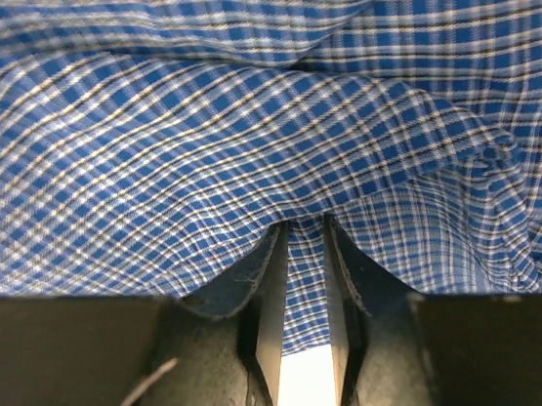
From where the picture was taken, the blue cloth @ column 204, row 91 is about 11.0 cm away.
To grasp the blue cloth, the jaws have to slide left.
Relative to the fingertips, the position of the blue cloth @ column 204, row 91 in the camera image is higher.
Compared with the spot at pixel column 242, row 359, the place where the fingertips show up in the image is higher.
